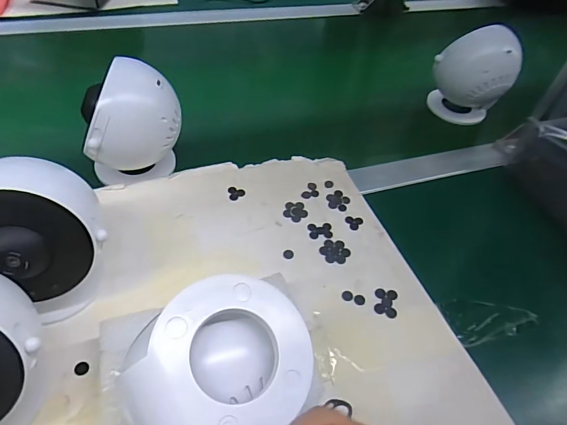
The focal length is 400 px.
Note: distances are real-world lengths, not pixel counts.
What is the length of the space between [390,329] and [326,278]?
0.240 feet

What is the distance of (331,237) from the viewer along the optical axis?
420 millimetres

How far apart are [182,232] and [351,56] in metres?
0.72

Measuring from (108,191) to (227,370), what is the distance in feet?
0.89

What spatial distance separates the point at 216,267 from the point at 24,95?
1075 mm

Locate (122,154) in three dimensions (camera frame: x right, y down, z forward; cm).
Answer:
(-15.3, -5.5, 38.2)

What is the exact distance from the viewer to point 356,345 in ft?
1.13

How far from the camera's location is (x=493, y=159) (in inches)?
21.99

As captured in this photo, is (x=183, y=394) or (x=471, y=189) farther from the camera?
(x=471, y=189)

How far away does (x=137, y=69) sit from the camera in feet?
1.25

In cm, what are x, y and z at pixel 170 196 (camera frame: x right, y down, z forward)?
(-12.0, -1.7, 42.9)

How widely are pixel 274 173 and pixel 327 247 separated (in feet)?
0.37

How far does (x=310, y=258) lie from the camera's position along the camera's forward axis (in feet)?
1.31

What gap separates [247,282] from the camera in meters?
0.23

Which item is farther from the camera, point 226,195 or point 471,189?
point 471,189

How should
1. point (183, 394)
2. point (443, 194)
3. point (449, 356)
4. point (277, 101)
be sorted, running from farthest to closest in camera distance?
1. point (277, 101)
2. point (443, 194)
3. point (449, 356)
4. point (183, 394)

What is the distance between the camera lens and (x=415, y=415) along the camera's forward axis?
31.2 centimetres

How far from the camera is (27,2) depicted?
0.68 metres

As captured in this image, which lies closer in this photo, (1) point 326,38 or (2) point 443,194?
(2) point 443,194

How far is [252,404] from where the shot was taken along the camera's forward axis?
20.2cm

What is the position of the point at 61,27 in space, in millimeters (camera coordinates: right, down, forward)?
(-360, -300, 651)

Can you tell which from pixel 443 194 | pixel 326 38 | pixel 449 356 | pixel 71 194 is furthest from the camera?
pixel 326 38

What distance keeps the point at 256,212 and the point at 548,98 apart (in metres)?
0.41
